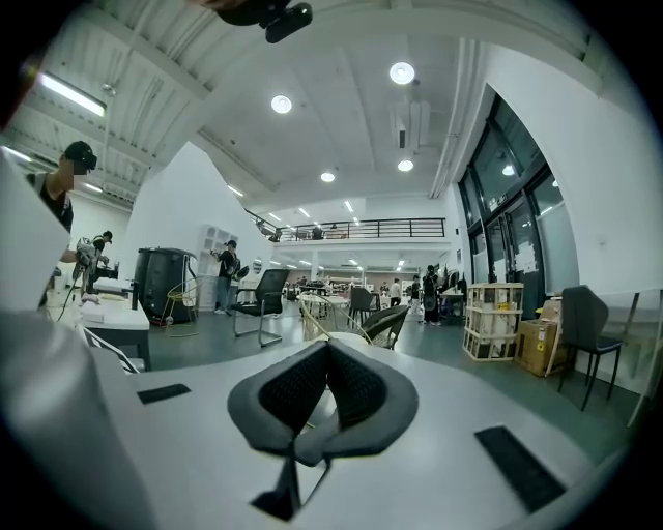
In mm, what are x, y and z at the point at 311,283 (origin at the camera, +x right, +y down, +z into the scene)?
(-436, 477, 3397)

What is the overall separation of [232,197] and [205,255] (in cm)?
173.5

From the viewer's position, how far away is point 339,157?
4.94 meters

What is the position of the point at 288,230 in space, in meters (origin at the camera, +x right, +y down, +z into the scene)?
(-2.061, -1.510, 7.338)

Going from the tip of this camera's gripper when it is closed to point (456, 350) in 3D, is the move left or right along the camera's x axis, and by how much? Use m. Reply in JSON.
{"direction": "right", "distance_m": 1.616}

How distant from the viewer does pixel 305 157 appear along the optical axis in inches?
197.76

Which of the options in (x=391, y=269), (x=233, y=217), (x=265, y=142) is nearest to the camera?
(x=233, y=217)

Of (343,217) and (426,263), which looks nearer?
(426,263)

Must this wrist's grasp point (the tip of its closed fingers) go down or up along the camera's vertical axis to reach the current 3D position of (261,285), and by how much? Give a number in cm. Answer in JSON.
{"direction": "down", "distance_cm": 27.5}

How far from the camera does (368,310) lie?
248.9 centimetres

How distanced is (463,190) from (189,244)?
742.4 centimetres

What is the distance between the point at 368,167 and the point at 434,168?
240.3 centimetres

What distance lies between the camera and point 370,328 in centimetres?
100.4

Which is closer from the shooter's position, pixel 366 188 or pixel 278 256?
pixel 366 188

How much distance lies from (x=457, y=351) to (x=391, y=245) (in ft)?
13.56

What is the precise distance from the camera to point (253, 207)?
24.506 ft

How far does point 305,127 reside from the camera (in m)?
3.80

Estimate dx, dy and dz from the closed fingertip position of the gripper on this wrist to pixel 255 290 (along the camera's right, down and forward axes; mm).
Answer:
(-1042, 348, 1916)

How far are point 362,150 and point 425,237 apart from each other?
3642 mm

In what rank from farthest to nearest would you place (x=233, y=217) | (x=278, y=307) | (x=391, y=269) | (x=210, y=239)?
(x=391, y=269), (x=233, y=217), (x=210, y=239), (x=278, y=307)

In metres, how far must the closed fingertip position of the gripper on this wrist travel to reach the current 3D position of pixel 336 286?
6.04

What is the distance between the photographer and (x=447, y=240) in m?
4.62

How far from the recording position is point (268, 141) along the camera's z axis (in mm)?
4260

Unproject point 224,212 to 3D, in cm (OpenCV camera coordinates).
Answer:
(-261.3, -119.5, 330.4)

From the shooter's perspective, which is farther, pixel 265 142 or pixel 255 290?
pixel 265 142

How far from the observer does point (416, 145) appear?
3.61 m

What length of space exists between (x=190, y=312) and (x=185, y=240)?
1510 millimetres
